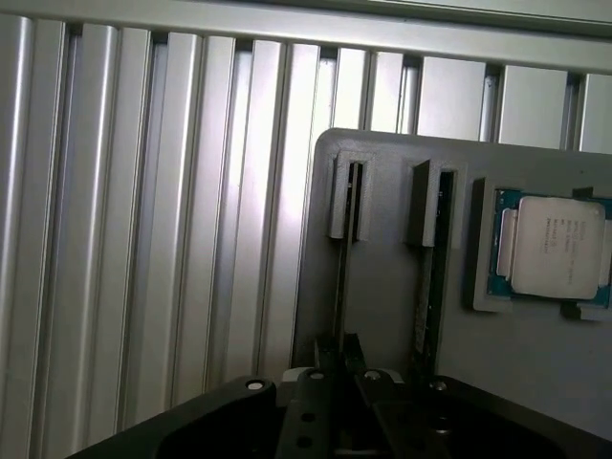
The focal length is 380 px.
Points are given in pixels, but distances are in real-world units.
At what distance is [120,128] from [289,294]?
0.112 m

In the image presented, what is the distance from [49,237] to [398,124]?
17.4 centimetres

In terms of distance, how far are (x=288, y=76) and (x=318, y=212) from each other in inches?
2.63

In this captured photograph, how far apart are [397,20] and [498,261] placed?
0.403 feet

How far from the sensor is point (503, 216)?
0.158m

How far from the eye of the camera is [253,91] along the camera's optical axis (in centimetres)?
17.7

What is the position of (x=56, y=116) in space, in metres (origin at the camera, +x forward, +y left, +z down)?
(0.176, 0.117, -0.056)

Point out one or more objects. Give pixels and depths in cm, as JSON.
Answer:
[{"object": "processor", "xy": [550, 248], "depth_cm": 15.7}, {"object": "ram", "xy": [342, 277], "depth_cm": 15.9}, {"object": "grey holder", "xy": [382, 288], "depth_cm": 17.0}]

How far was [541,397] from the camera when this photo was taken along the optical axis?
0.564 feet

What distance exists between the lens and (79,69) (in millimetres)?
178

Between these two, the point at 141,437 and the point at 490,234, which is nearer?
the point at 141,437

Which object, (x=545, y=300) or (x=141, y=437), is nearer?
(x=141, y=437)

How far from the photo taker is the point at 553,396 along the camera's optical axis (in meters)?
0.172

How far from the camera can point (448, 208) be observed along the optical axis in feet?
0.485

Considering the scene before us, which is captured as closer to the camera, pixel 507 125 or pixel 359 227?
pixel 359 227

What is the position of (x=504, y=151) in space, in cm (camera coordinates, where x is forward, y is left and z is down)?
(17.1, -9.1, -3.8)

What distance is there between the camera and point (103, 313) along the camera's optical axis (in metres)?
0.177

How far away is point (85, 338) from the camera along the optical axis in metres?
0.177
